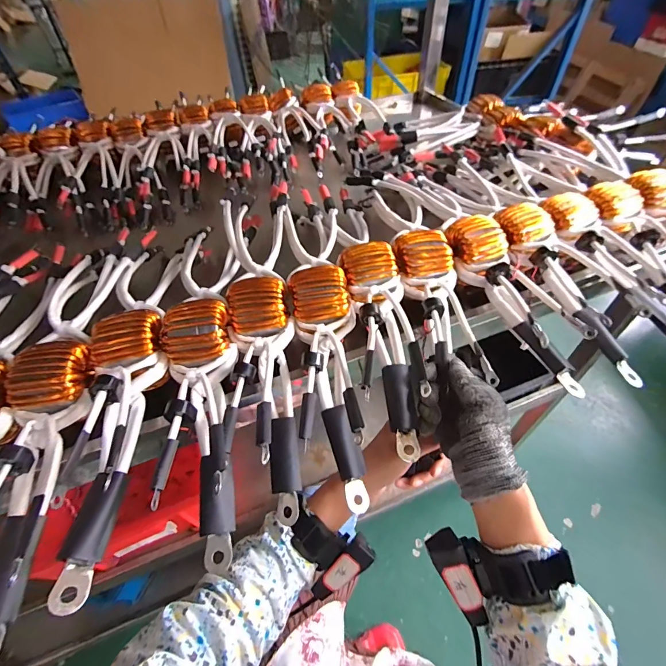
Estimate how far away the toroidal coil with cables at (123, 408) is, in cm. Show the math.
Edge pixels: (133, 309), (73, 614)
Physical size ≈ 27.2 cm
Size in pixels = √((133 − 73)² + (614 − 309)²) = 311 px
Focal length ≈ 350 px
Depth = focal length × physical size ÷ size in pixels = 350 × 27.2 ÷ 311 = 30.6 cm
